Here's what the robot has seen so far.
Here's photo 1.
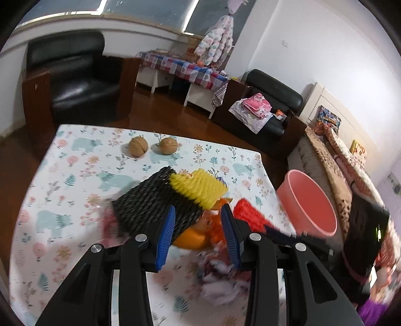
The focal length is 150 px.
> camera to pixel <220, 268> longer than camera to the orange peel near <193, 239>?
no
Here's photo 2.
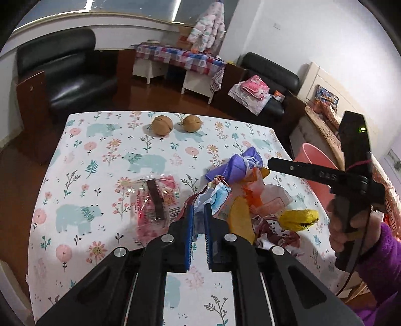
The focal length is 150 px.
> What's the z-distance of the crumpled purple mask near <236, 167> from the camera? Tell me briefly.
Its depth is about 18.9 centimetres.
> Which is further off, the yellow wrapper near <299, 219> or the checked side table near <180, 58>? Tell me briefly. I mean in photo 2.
The checked side table sits farther back.
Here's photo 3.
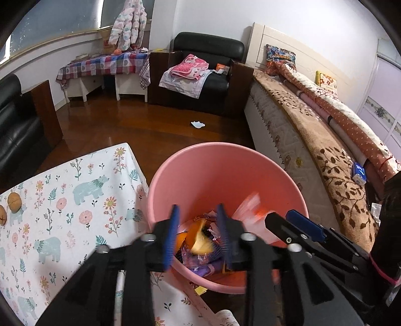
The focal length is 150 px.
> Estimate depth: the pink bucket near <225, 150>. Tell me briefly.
The pink bucket near <225, 150> sits about 25.7 centimetres away.
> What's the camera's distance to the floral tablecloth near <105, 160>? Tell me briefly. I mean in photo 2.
About 19.6 centimetres from the camera.
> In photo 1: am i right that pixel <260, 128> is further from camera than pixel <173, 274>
yes
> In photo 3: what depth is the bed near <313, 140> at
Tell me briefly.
Estimated at 42.9 centimetres.
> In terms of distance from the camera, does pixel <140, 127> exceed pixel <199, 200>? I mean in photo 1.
yes
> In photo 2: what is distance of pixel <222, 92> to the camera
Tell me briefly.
Approximately 146.3 centimetres.
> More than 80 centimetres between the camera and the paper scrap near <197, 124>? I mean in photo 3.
yes
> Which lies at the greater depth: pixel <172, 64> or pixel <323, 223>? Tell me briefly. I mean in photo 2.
That would be pixel <172, 64>.
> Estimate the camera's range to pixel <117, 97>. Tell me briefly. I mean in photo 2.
It's 96.6 centimetres away.
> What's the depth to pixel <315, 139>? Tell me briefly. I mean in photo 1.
The camera is 115.7 centimetres from pixel <315, 139>.
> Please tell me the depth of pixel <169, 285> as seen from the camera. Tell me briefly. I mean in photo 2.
Roughly 11.8 centimetres.
